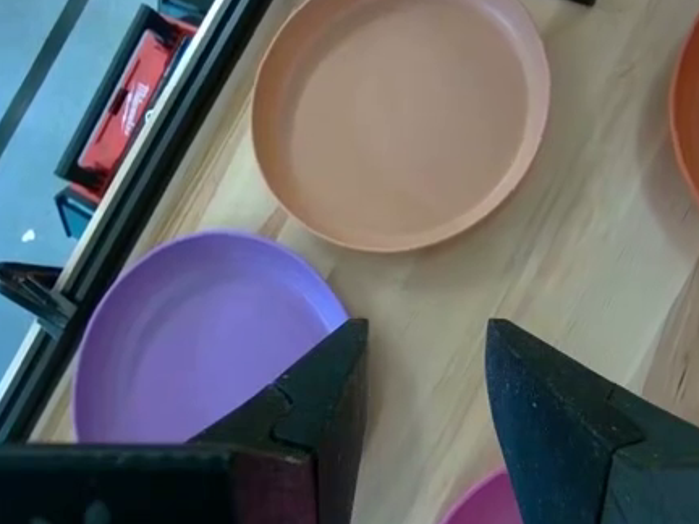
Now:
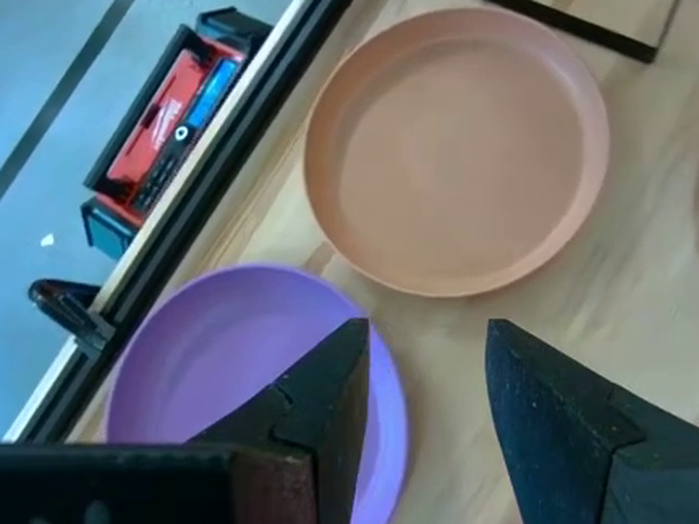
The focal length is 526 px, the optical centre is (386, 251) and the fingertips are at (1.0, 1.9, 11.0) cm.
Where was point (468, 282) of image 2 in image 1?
[420, 235]
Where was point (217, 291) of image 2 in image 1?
[176, 262]
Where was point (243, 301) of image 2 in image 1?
[202, 270]
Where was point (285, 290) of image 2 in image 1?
[242, 256]
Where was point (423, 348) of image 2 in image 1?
[379, 304]
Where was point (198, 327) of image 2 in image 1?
[158, 299]
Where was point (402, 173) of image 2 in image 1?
[351, 133]
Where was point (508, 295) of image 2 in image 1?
[460, 244]
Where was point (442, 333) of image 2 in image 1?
[397, 288]
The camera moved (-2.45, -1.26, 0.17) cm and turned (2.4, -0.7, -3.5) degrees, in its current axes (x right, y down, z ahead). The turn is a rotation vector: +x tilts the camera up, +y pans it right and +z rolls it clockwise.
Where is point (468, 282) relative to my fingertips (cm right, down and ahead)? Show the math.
Same point in image 1: (420, 235)
Lens distortion: small
Without the rotation = (420, 235) rotated by (-2.4, 0.7, 3.5) degrees = (427, 259)
Shift in x = 427 − 468 = -41 px
Pixels from centre = 427 − 386 = 41 px
Depth = (focal length × move right − pixels from centre × move ahead) ÷ shift = (526 × (-2.45) − 41 × 0.17) ÷ (-41) = (-1288.7 − 6.97) ÷ (-41) = -1295.67 ÷ (-41) = 31.6 cm
Right of the camera = (x − centre x) × depth ÷ focal length = (468 − 386) × 31.6 ÷ 526 = 4.9 cm
Down from the camera = (y − centre y) × depth ÷ focal length = (282 − 251) × 31.6 ÷ 526 = 1.9 cm
From the fingertips = (right, down, depth) − fingertips = (4.9, 1.9, 31.6) − (1.0, 1.9, 11.0) = (3.9, 0.0, 20.6) cm
If I closed now, would that point be between the fingertips? no
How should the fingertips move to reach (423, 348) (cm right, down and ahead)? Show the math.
Same point in image 1: (379, 304)
Lens distortion: small
Without the rotation = (379, 304) rotated by (-2.4, 0.7, 3.5) degrees = (381, 326)
Shift in x = 381 − 423 = -42 px
Pixels from centre = 381 − 386 = -5 px
Depth = (focal length × move right − pixels from centre × move ahead) ÷ shift = (526 × (-2.45) − (-5) × 0.17) ÷ (-42) = (-1288.7 − (-0.85)) ÷ (-42) = -1287.85 ÷ (-42) = 30.7 cm
Right of the camera = (x − centre x) × depth ÷ focal length = (423 − 386) × 30.7 ÷ 526 = 2.2 cm
Down from the camera = (y − centre y) × depth ÷ focal length = (348 − 251) × 30.7 ÷ 526 = 5.7 cm
From the fingertips = (right, down, depth) − fingertips = (2.2, 5.7, 30.7) − (1.0, 1.9, 11.0) = (1.2, 3.8, 19.7) cm
If I closed now, would that point be between the fingertips? no
